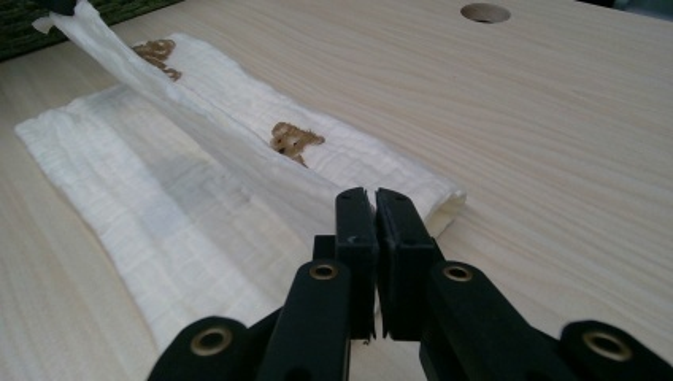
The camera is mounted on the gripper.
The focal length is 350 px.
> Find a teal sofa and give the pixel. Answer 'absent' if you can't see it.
absent
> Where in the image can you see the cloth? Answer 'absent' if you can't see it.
(161, 208)
